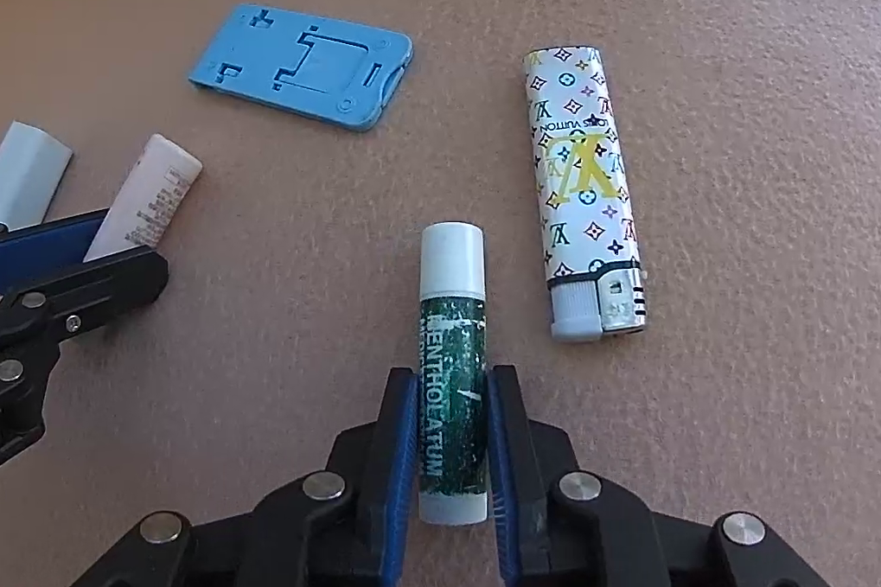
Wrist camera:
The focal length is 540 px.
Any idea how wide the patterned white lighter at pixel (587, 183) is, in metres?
About 0.023m.
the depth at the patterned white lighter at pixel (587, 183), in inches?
About 5.1in.
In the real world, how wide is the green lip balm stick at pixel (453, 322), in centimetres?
About 1.5cm.
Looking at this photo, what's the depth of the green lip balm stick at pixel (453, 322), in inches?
About 4.7in.
